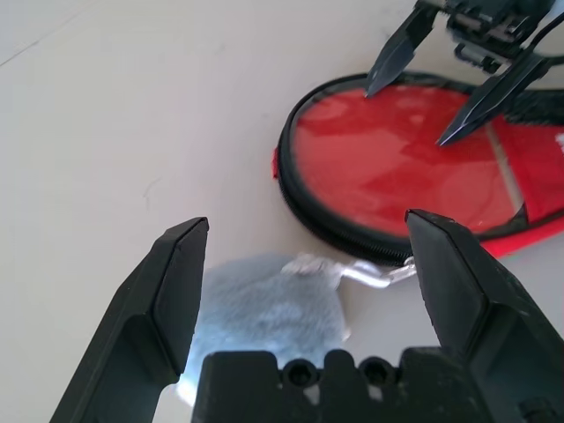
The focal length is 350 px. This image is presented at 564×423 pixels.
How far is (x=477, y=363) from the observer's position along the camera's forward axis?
0.079 meters

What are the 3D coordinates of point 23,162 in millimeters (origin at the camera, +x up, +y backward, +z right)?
(43, -297, -223)

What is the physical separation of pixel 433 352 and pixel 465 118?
9.05 inches

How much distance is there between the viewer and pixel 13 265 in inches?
9.56

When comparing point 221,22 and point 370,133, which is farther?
point 221,22

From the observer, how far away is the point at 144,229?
0.842 feet

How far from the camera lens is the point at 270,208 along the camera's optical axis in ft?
0.865

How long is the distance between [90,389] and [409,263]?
0.196 m

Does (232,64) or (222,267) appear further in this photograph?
(232,64)

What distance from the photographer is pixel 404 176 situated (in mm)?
252

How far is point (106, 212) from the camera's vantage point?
10.48 inches

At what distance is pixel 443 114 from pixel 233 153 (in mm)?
178

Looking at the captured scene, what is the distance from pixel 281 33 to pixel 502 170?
11.12 inches

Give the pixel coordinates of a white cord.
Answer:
(370, 274)

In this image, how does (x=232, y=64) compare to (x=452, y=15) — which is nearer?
(x=452, y=15)

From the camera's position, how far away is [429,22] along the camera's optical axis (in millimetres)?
283

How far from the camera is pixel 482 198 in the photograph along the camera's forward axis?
0.237m

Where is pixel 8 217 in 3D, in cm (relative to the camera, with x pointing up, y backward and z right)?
(-0.3, -26.6, -21.2)
